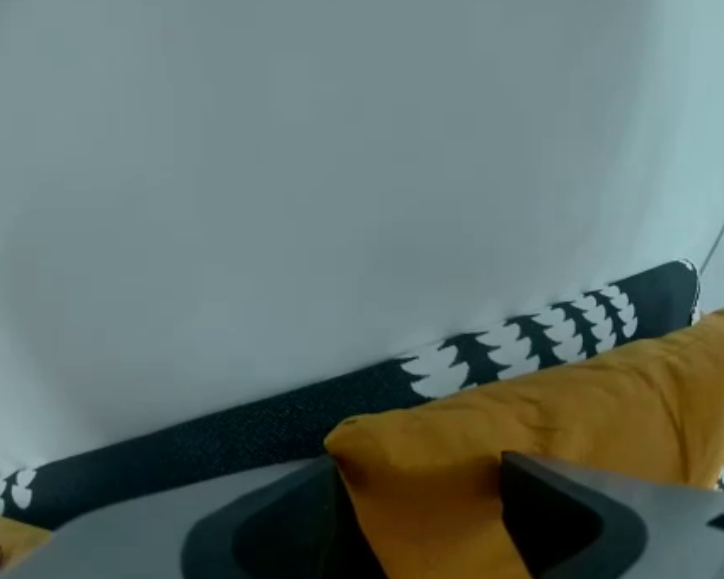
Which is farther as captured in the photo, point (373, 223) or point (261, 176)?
point (373, 223)

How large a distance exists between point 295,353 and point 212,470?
9.5 centimetres

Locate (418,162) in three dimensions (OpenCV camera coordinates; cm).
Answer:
(3.0, -7.6, 14.4)

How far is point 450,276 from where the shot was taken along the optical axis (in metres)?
0.178

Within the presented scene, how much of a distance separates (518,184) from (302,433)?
23.3cm

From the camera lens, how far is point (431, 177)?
15.0cm

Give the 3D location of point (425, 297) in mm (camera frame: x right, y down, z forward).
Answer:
(45, 5, 179)

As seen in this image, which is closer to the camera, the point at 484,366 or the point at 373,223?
the point at 373,223

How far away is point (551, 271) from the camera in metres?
0.207

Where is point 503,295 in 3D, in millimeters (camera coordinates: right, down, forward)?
(123, 3, 203)

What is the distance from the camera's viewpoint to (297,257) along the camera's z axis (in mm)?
147

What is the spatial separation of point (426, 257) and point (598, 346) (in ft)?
0.702

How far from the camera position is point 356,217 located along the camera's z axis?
0.148 m

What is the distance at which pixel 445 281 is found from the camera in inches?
7.02

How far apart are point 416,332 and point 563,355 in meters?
0.143

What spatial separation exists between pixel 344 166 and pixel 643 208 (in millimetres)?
382

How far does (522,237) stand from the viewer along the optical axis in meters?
0.183

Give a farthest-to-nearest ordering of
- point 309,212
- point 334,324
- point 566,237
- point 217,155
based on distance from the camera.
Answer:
point 566,237 → point 334,324 → point 309,212 → point 217,155

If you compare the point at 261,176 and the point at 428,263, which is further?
the point at 428,263

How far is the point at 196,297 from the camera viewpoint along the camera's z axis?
137 millimetres

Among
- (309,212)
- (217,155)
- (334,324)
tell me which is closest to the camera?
(217,155)

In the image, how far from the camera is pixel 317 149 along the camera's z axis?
12.8 centimetres

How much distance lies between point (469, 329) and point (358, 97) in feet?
0.609
